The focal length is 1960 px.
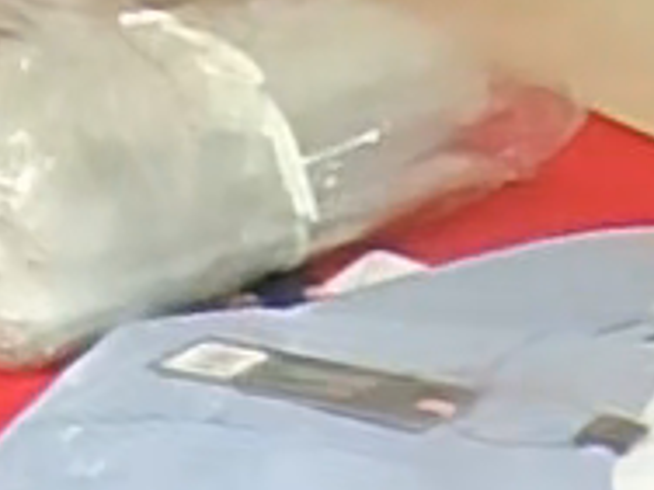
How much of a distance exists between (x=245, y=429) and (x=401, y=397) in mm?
62

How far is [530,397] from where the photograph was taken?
0.719 meters

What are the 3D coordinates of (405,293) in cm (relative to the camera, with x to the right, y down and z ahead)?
(3.4, 2.2, 87.1)

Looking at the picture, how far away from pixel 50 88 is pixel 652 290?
27.4 cm

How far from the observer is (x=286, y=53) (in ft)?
3.073

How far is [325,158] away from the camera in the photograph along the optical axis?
35.60 inches

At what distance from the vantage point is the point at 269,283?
906mm

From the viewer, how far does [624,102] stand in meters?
1.173

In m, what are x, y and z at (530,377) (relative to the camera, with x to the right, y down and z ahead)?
(0.076, 0.050, 0.745)

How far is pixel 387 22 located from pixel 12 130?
0.230 m

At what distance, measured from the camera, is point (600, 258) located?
891mm

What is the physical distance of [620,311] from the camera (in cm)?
83.7

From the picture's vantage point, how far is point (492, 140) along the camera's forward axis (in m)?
0.994

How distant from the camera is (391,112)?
95.5 cm

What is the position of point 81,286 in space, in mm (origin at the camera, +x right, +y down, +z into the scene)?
(-104, 18, 828)
